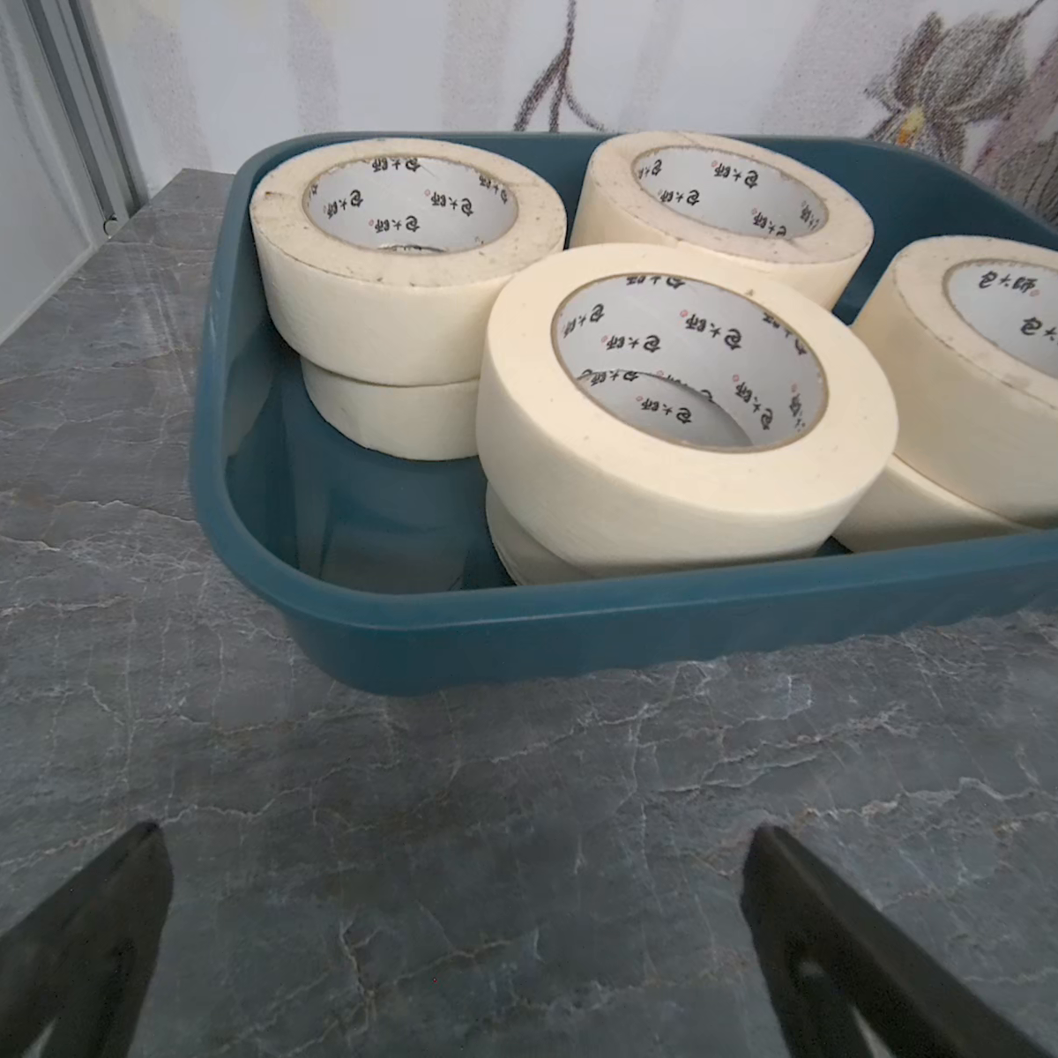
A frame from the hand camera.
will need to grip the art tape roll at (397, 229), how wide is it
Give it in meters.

0.091 meters

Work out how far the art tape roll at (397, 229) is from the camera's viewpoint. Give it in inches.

9.7 inches

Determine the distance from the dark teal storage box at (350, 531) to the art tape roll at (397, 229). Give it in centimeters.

12.1 centimeters

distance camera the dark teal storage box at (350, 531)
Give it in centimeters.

22.5 centimeters

